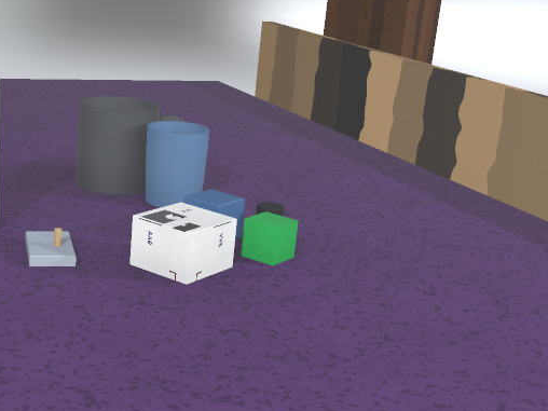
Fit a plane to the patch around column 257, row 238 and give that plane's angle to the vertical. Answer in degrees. 0
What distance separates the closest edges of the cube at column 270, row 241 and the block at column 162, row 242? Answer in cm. 2.9
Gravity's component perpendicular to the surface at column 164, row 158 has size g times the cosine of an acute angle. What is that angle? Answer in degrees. 88
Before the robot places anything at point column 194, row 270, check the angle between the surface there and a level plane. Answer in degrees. 90
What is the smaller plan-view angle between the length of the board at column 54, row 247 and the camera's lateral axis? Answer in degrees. 73
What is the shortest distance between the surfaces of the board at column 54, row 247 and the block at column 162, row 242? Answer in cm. 4.4
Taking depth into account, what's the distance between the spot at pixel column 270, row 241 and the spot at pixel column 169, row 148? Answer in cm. 16.7
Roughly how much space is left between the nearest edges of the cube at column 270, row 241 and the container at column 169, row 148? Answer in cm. 11.8
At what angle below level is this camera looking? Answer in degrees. 16
